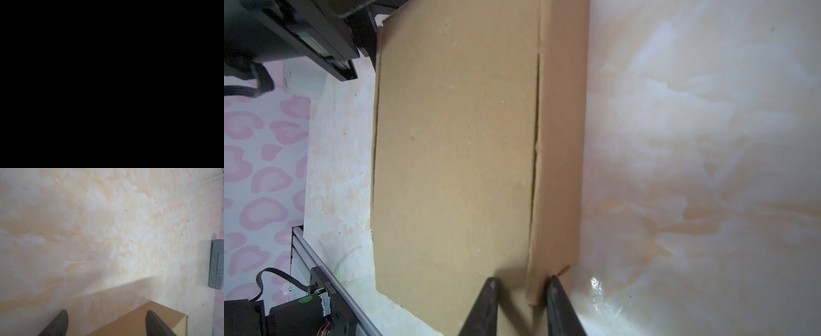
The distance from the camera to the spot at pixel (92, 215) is 109 mm.
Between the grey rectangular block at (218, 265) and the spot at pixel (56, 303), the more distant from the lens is the grey rectangular block at (218, 265).
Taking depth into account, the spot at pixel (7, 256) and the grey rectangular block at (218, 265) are 537 mm apart.
